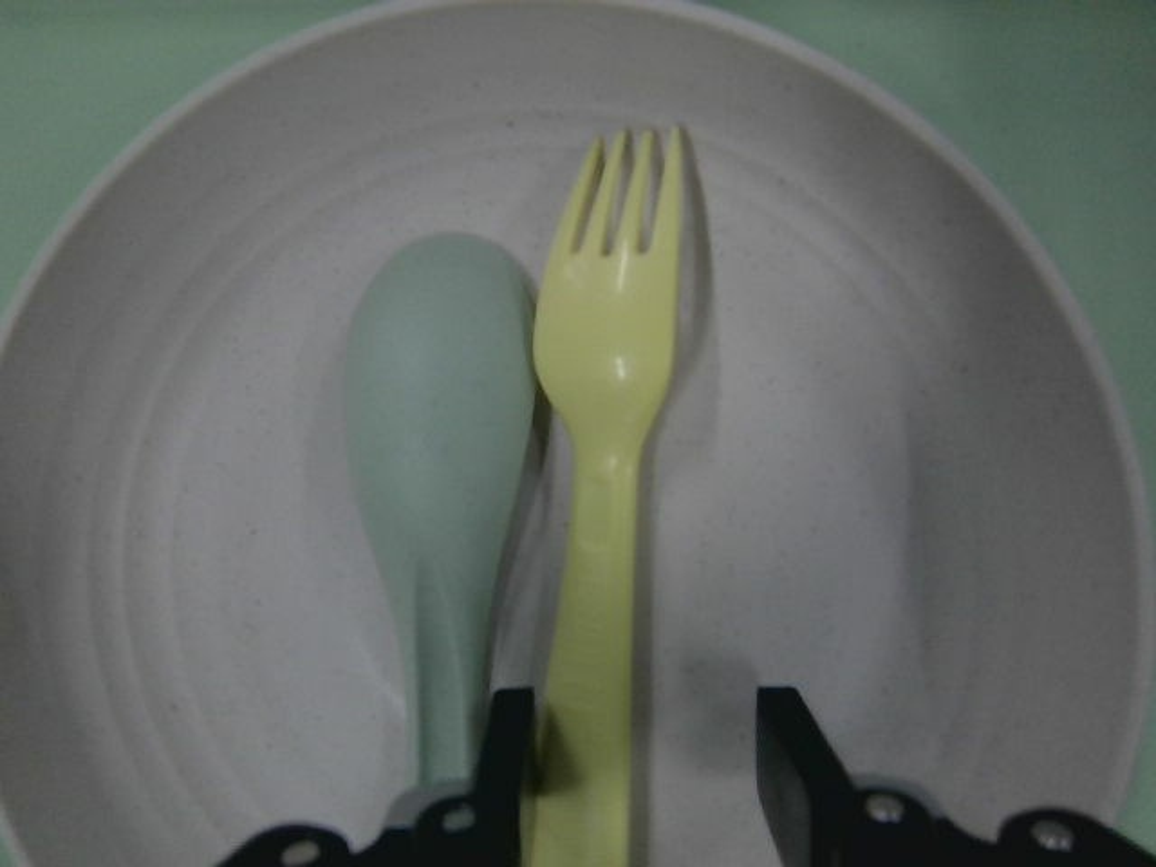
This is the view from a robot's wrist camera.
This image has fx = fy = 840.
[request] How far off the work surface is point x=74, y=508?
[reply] 1.6 cm
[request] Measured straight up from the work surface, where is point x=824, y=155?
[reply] 1.7 cm
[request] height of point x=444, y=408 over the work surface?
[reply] 2.0 cm
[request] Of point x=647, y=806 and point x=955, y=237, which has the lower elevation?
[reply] point x=647, y=806
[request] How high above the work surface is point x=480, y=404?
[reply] 1.8 cm
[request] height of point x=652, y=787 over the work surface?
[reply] 0.0 cm
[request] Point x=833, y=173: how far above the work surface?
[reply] 1.6 cm
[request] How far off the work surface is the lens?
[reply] 16.2 cm
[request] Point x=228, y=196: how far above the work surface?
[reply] 2.0 cm
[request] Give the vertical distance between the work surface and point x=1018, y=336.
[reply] 2.2 cm
